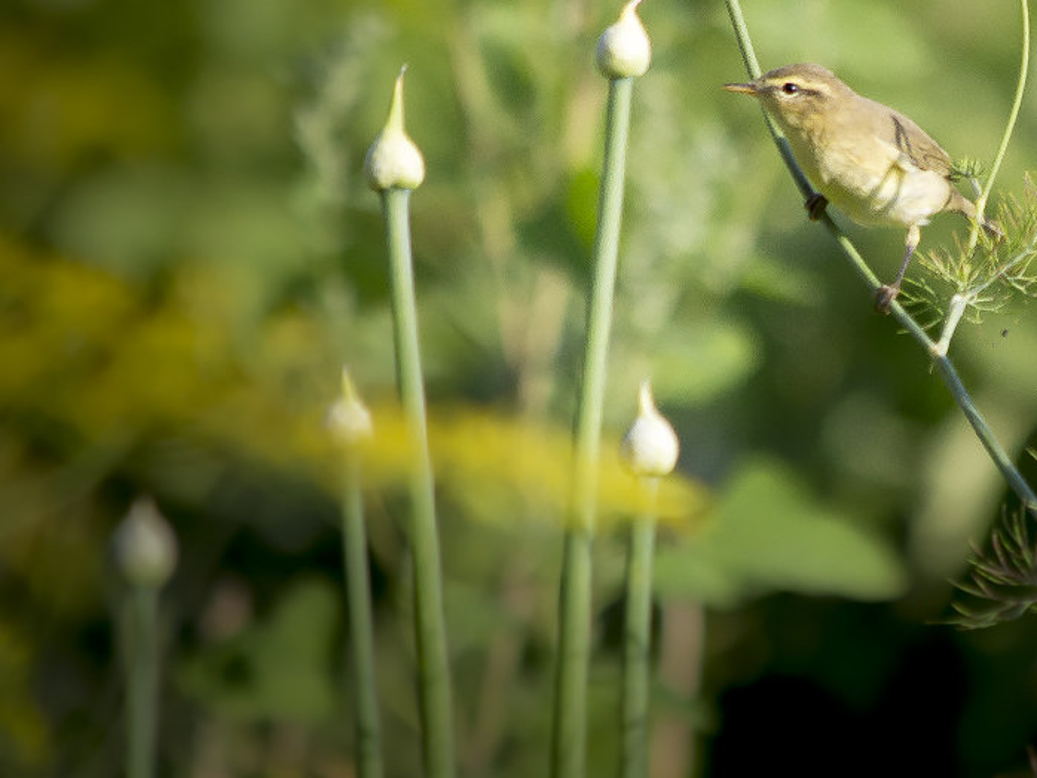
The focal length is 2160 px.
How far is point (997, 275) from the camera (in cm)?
61.4
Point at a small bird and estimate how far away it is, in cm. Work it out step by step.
Location: (862, 158)
Edges: (764, 73), (997, 235)
Size in the image = √((997 - 764)² + (235 - 73)²) = 284 px
Actual size ≈ 9.3 cm
Depth = focal length × actual size / size in the image = 2160 × 9.3 / 284 = 70.7 cm
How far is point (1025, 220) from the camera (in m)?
0.62
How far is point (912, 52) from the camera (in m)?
0.94
